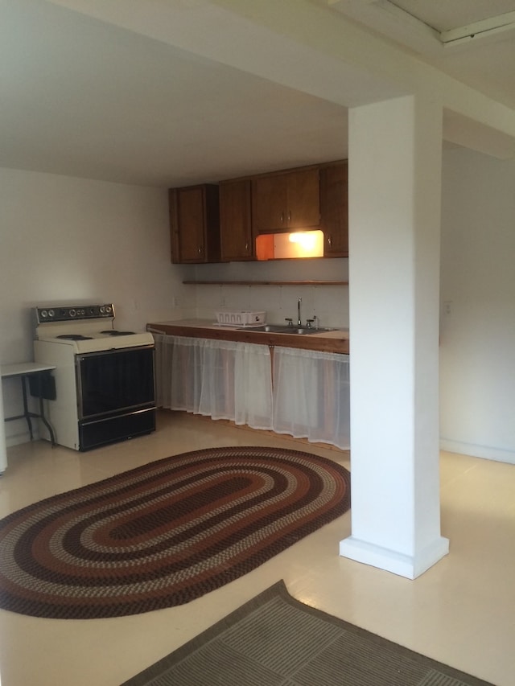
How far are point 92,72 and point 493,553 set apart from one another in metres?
2.86

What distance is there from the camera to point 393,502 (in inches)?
103

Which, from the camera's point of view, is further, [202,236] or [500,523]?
[202,236]

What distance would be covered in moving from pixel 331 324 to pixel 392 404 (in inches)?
97.8

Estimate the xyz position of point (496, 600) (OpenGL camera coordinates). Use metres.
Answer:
(0.99, -1.07, -2.40)

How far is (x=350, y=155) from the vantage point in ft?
8.43

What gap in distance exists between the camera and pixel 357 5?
182cm

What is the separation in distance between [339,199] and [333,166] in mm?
270

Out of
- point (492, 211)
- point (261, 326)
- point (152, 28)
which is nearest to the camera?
point (152, 28)

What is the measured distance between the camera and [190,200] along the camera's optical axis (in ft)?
18.1

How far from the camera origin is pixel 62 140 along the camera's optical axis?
366 cm

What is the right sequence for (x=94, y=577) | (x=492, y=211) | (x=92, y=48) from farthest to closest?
(x=492, y=211) > (x=94, y=577) > (x=92, y=48)

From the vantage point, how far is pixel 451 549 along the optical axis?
9.23 feet

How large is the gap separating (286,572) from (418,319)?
1.30m

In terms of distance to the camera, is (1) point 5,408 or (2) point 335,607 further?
(1) point 5,408

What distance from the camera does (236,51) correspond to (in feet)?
5.88

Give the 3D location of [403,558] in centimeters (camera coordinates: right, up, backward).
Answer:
(66, -97, -259)

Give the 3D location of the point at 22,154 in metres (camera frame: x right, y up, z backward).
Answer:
(-1.66, 1.33, -4.07)

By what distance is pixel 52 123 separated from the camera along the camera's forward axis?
327cm

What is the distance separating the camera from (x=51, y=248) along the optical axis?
4832 millimetres

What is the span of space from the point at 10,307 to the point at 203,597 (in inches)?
121

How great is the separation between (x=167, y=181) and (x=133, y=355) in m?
1.65

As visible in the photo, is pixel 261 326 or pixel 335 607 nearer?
pixel 335 607
